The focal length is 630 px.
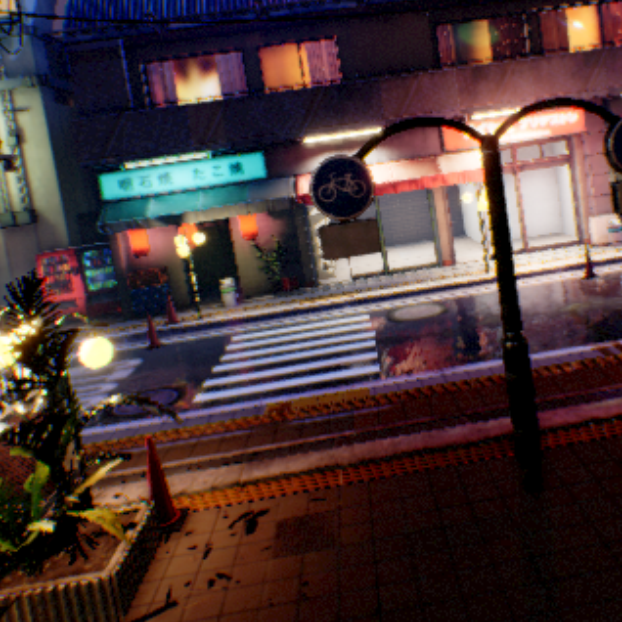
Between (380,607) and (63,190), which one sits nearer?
(380,607)

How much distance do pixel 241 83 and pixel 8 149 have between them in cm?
728

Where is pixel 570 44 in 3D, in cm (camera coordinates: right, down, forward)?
(757, -780, 1658)

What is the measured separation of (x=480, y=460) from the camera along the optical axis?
643 cm

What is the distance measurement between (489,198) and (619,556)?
9.49 ft

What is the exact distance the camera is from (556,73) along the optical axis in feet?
49.2

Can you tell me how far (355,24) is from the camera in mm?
16249

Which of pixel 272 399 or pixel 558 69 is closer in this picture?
pixel 272 399

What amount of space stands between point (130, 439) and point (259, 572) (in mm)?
4406

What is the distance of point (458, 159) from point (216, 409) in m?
10.2

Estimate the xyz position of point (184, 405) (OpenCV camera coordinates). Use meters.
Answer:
(-1.99, 1.46, 11.01)

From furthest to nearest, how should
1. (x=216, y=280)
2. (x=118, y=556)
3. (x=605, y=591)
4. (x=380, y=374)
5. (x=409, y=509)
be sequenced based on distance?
(x=216, y=280) > (x=380, y=374) > (x=409, y=509) > (x=118, y=556) > (x=605, y=591)

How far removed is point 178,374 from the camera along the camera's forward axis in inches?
506

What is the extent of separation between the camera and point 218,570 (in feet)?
18.6

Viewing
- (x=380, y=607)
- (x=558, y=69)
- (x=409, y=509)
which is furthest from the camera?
(x=558, y=69)

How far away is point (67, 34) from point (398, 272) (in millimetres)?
10646

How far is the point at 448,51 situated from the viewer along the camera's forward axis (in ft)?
54.4

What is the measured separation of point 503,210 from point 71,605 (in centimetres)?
443

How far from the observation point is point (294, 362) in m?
12.2

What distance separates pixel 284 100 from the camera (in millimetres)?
15567

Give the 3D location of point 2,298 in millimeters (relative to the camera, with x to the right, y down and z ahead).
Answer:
(-9007, -580, 20172)

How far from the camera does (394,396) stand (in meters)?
9.00

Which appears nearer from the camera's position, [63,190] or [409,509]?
[409,509]
